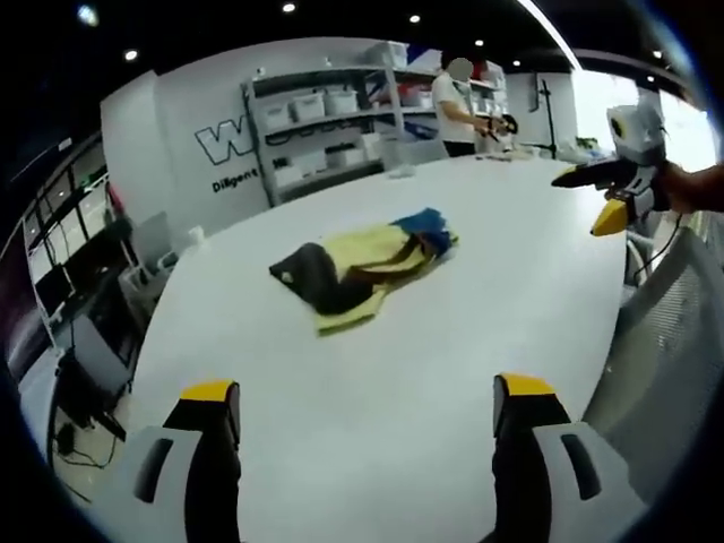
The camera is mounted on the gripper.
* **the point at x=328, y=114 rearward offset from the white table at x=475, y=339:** 179.1 cm
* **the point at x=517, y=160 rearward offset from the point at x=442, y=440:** 110.4 cm
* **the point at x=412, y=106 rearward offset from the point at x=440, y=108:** 105.3 cm
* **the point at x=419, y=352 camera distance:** 24.2 cm
